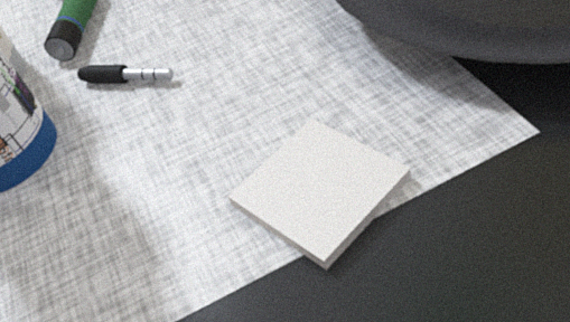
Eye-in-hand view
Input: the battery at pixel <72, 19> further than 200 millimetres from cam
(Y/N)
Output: Y
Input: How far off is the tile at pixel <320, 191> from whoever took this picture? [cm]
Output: The tile at pixel <320, 191> sits about 24.3 centimetres away.
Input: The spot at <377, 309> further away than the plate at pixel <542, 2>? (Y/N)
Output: N
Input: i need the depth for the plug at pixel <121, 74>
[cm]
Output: About 32.7 centimetres from the camera.
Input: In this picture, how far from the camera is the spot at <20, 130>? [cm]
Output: 28.5 centimetres or so.
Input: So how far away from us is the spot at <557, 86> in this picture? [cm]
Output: 26.4 centimetres.
